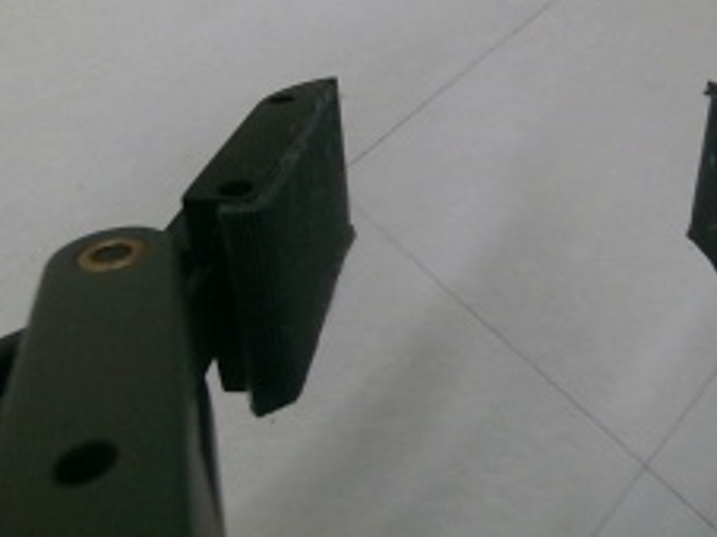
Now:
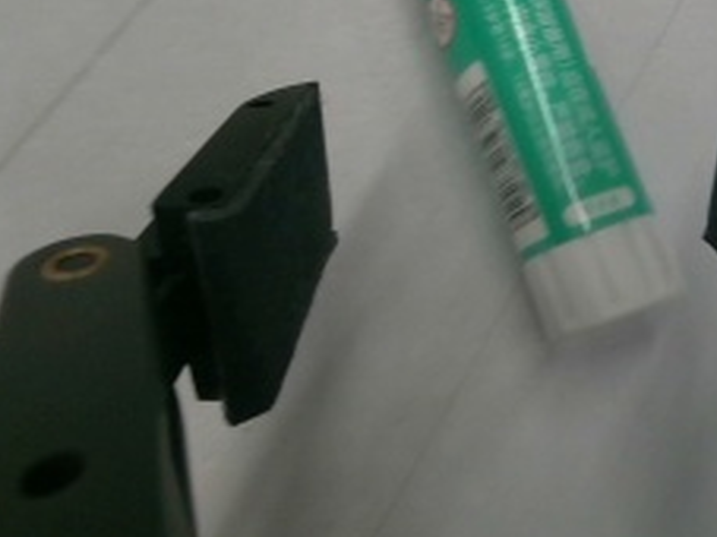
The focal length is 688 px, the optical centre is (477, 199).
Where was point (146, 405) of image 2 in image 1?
on the gripper
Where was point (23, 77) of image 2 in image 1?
out of view
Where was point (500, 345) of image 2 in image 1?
out of view
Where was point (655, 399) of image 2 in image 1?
out of view
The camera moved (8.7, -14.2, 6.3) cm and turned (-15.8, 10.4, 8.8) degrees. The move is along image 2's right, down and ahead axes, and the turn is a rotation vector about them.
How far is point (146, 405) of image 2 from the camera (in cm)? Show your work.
In image 1: it moves with the camera, so can't triangulate
Estimated depth ≈ 5.6 cm
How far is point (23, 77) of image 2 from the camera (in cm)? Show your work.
In image 1: out of view, so can't triangulate
Estimated depth ≈ 12.8 cm
